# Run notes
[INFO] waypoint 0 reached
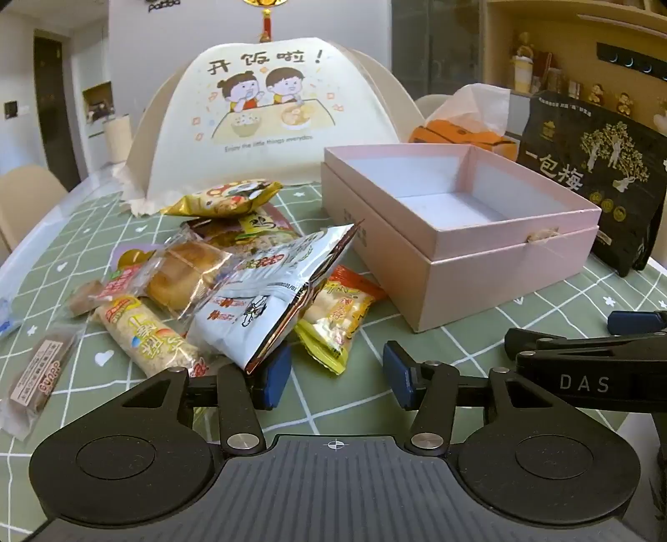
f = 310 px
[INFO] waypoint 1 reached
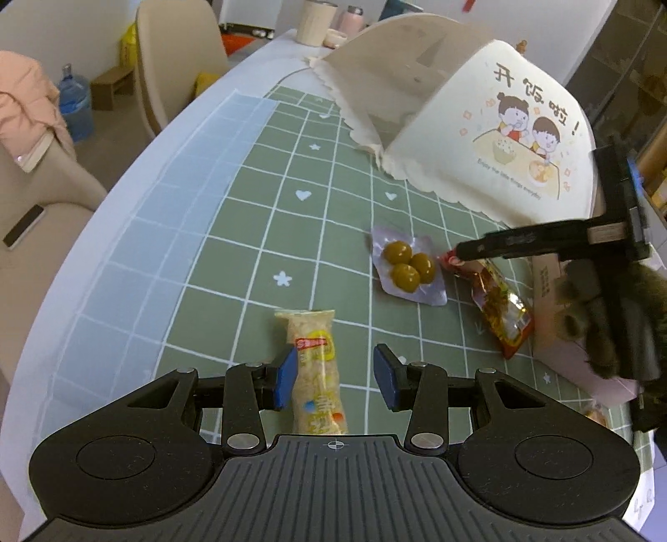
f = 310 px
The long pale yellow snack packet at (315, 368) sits 185 mm from the camera.
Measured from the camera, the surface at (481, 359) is 258 mm away.
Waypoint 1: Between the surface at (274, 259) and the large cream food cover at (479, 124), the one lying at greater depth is the large cream food cover at (479, 124).
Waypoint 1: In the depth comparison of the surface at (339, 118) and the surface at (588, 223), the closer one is the surface at (588, 223).
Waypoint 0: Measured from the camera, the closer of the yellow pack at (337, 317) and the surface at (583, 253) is the yellow pack at (337, 317).
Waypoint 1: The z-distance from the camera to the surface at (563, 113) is 342 mm.
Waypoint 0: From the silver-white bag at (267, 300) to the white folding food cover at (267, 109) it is 358 mm.
